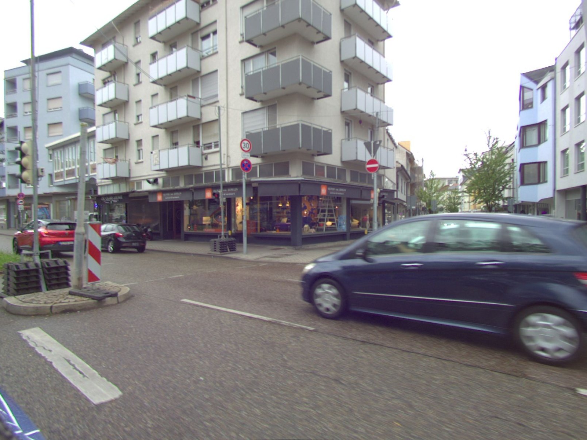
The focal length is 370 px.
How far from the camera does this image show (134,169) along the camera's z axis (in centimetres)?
2709

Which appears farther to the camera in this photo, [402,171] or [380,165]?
[402,171]

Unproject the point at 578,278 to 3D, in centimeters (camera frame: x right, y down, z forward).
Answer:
(280, 56, 362)

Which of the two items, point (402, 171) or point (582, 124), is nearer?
point (582, 124)

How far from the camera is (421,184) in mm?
49838

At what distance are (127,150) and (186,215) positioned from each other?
8478 millimetres

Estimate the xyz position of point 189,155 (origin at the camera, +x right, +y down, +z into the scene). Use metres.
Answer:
(-6.10, -3.67, 21.37)

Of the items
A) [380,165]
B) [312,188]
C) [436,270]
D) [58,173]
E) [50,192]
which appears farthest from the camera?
[50,192]

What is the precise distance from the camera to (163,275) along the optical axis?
9.96m

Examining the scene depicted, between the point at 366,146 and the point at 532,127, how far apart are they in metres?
21.3

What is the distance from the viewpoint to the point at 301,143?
1626 centimetres

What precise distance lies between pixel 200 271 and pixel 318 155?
32.2 ft

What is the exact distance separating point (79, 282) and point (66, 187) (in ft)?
114

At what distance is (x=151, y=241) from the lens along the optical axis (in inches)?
691

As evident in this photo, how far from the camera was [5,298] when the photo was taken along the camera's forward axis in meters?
6.81

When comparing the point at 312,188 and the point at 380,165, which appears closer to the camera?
the point at 380,165

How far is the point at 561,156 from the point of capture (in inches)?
1066

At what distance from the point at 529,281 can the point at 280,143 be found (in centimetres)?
1397

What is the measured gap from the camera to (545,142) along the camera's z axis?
1192 inches

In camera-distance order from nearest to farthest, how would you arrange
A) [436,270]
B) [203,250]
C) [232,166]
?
[436,270], [203,250], [232,166]

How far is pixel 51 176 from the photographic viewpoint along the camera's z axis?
1524 inches

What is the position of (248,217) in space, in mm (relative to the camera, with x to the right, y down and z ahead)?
(-2759, -136, 22399)

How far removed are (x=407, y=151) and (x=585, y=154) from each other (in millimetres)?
22691
